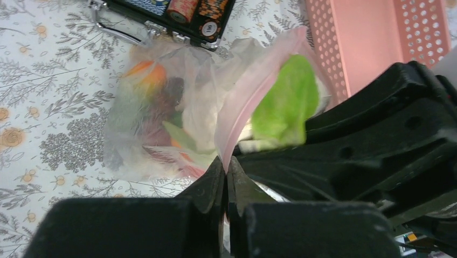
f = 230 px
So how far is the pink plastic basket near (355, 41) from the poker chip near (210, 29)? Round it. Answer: approximately 11 inches
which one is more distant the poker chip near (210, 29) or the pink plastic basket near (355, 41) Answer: the pink plastic basket
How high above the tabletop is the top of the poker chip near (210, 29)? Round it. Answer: approximately 1 inch
